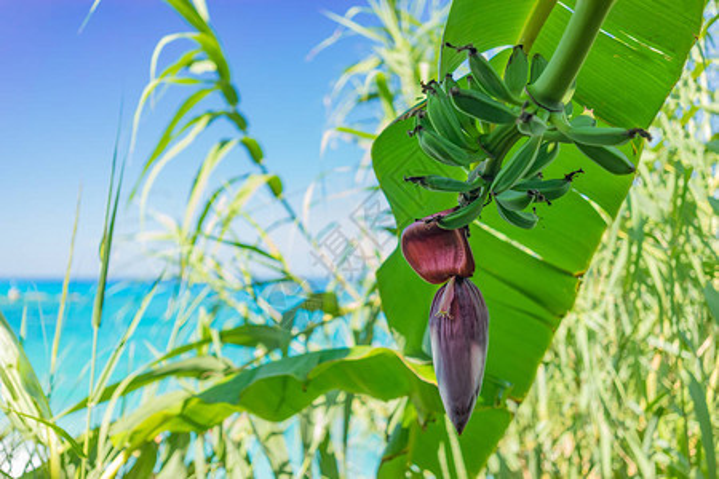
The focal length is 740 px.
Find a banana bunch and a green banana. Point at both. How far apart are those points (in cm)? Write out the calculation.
Banana bunch: at (494, 133), depth ≈ 98.5 cm
Green banana: at (444, 184), depth ≈ 103.5 cm
Gap across the image ≈ 8.8 cm
Depth gap = 103.5 - 98.5 = 5.0 cm
Straight-line distance = √(gap across the image² + depth gap²) = √(8.8² + 5.0²) = 10.1 cm
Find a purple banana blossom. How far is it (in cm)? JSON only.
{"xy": [459, 347], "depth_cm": 96.3}
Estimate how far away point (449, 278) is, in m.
1.030
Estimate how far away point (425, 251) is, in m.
1.028
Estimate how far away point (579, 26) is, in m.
0.843
